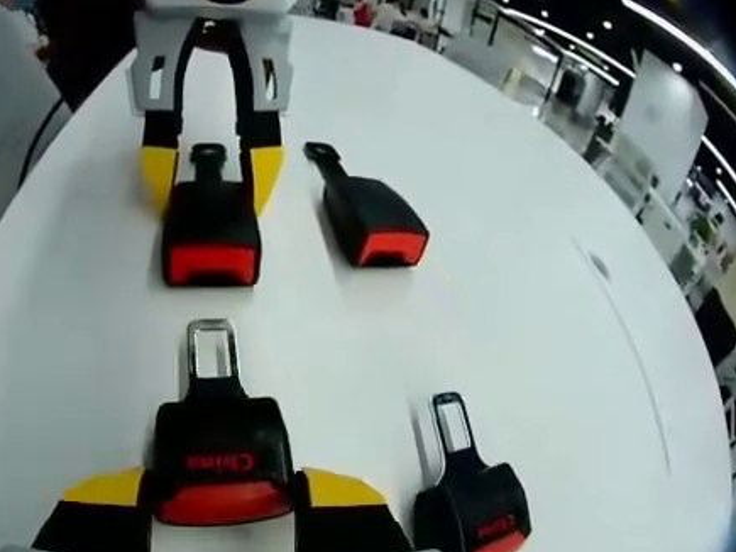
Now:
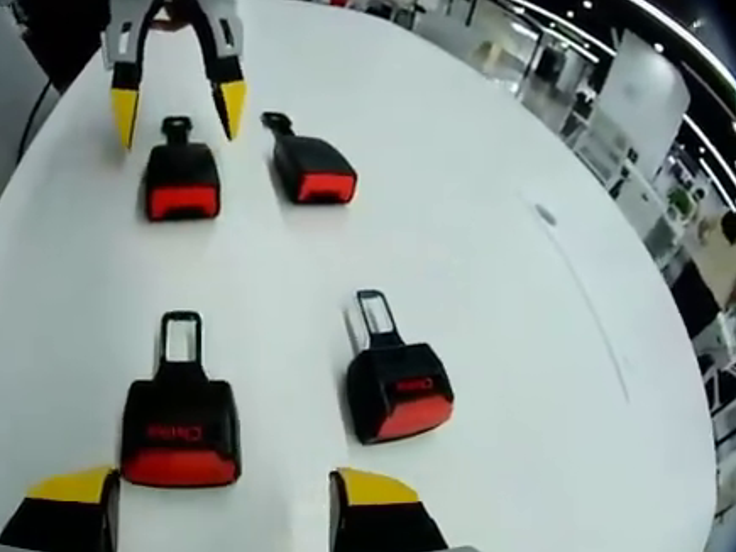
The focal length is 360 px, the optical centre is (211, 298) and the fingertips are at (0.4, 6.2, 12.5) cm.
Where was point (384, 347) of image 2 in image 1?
[462, 474]
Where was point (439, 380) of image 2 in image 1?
[519, 514]
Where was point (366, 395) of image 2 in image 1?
[438, 540]
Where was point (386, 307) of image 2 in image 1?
[464, 415]
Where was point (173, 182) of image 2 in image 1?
[201, 237]
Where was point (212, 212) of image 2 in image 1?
[249, 279]
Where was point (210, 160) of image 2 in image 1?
[249, 206]
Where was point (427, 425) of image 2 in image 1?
out of view
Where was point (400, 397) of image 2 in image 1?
[480, 544]
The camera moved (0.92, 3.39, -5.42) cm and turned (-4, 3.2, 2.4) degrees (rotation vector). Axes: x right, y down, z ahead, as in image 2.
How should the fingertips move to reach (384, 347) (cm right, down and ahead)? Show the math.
Same point in image 1: (462, 474)
Lens distortion: too large to triangulate
Depth by eye ≈ 16.7 cm
Right of the camera ≈ 8.8 cm
Down from the camera ≈ 2.5 cm
Offset = (right, down, depth) - fingertips = (8.8, 2.5, 16.7) - (0.4, 6.2, 12.5) = (8.4, -3.7, 4.2) cm
Between the fingers? no
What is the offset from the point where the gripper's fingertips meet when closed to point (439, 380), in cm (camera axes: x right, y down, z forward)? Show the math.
Same point in image 1: (519, 514)
Lens distortion: too large to triangulate
Depth by eye ≈ 14.8 cm
Right of the camera ≈ 11.1 cm
Down from the camera ≈ 4.0 cm
Offset = (right, down, depth) - fingertips = (11.1, 4.0, 14.8) - (0.4, 6.2, 12.5) = (10.7, -2.2, 2.3) cm
Between the fingers? no
